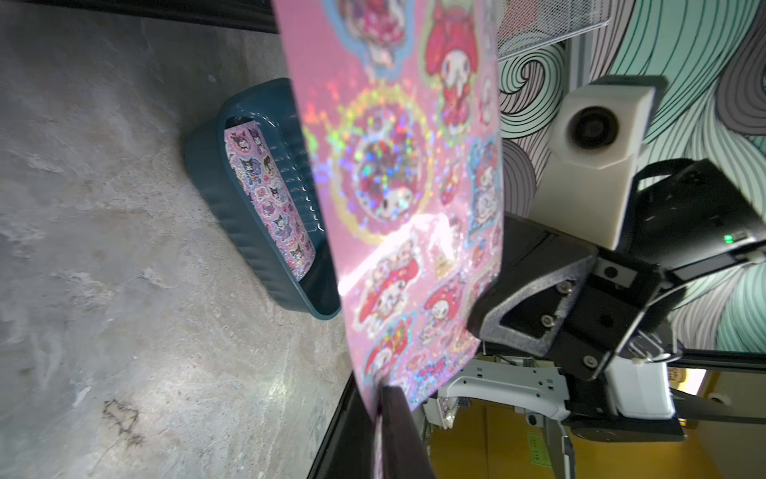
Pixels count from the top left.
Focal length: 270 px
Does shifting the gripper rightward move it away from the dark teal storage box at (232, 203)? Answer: Yep
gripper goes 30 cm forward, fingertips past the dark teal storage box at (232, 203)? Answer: Yep
